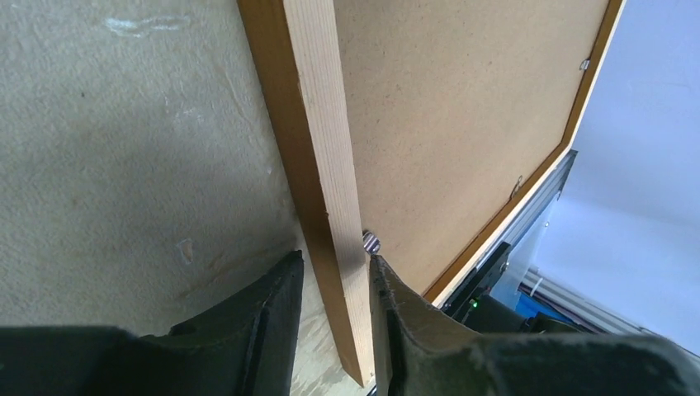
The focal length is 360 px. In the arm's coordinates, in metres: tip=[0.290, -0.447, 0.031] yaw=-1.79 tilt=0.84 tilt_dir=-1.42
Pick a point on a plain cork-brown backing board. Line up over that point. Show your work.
Plain cork-brown backing board: at (462, 76)
Spot straight below the gripper: (336, 259)
Gap right in the picture ≈ 0.088 m
Gap up in the picture ≈ 0.060 m
Picture right, in the arm's axes = (cos(yaw), sin(yaw)) = (cos(-1.79), sin(-1.79)) = (-0.217, -0.976)
Picture up, in the arm's axes = (-sin(yaw), cos(yaw)) = (0.976, -0.217)
Move = gap right * picture right + gap up * picture up = 0.088 * (-0.217, -0.976) + 0.060 * (0.976, -0.217) = (0.039, -0.099) m
Goal = tip + move = (0.290, -0.447) + (0.039, -0.099) = (0.329, -0.546) m
Length of the move = sqrt(0.039^2 + (-0.099)^2) = 0.106 m
Lined up before the move (within 0.02 m)? 0.106 >= 0.02, so no
